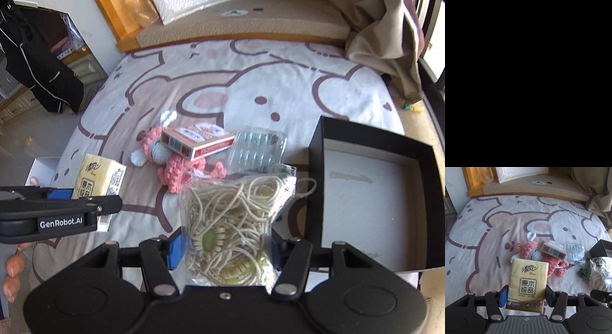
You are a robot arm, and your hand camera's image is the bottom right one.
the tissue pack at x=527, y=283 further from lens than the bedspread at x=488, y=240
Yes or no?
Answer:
No.
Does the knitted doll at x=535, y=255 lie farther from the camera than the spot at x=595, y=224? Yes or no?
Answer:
No.
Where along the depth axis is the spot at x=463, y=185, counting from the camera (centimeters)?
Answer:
36.7 cm.
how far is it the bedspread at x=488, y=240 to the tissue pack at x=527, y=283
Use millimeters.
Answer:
230 mm.
